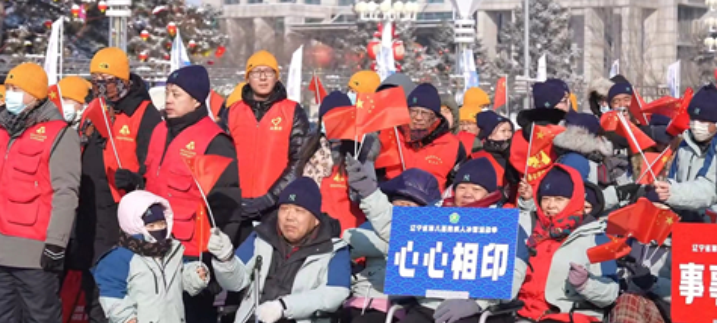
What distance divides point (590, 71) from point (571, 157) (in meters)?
66.8

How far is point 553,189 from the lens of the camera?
9.02 m

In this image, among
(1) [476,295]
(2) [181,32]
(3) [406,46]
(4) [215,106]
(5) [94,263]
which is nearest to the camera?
(1) [476,295]

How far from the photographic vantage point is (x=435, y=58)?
2973 inches

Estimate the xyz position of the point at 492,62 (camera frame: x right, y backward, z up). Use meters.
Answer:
(6.88, -79.51, 5.07)

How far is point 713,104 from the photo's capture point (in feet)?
34.0

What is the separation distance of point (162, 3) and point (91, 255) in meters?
27.3

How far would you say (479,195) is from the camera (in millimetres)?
9009

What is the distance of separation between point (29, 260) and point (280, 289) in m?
1.61

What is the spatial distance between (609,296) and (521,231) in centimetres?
62

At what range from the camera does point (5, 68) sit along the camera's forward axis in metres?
30.2

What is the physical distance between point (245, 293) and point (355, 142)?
1383mm

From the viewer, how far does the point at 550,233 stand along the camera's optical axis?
9001 mm

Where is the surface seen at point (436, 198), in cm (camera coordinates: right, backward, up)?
(47, -932, -22)

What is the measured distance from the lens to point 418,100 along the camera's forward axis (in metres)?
10.3

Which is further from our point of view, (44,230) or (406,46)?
(406,46)

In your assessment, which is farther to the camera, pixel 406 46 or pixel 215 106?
pixel 406 46

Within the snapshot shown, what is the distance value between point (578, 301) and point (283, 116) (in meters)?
2.26

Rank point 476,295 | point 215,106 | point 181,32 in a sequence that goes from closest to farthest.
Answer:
point 476,295, point 215,106, point 181,32

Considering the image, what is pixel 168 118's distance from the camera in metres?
9.75

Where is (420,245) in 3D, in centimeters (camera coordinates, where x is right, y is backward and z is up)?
(34, -857, -46)

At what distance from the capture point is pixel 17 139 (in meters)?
9.33
